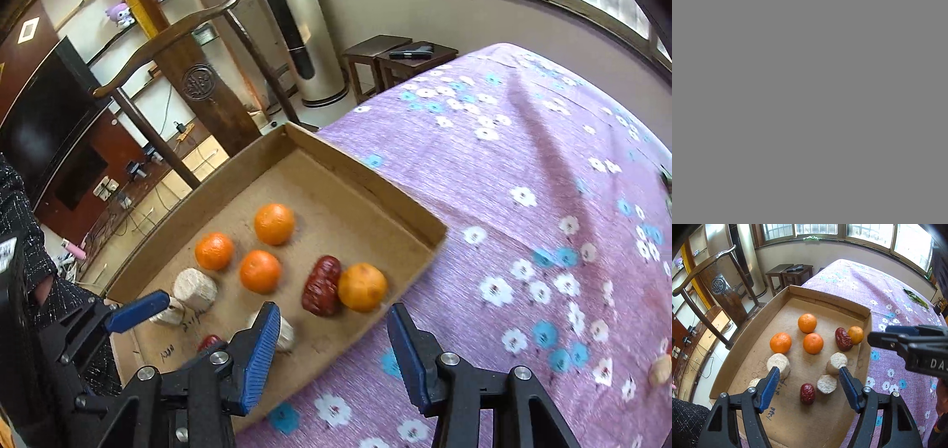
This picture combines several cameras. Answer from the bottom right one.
Prompt: Of the shallow cardboard tray @ (827, 296) and pixel (891, 378), which sits deeper in the scene?
Response: Farther: the shallow cardboard tray @ (827, 296)

Prompt: Checking: how far is pixel (838, 323) from my camera right now?
Response: Depth: 22.0 centimetres.

Prompt: Give me the depth of pixel (762, 289).
Response: 160.9 centimetres.

Prompt: How far is pixel (727, 374) from me, looking through this camera?
Response: Its depth is about 13.9 centimetres.

Prompt: Answer this for the image: pixel (736, 357) closer to the camera than pixel (820, 293)? Write 1 for yes and 0 for no.
Response: 1

Prompt: What's the depth of pixel (828, 337) in this frame?
Response: About 20.2 centimetres.

Prompt: Now find how far pixel (727, 374) is from pixel (736, 357).
Response: roughly 3.6 centimetres

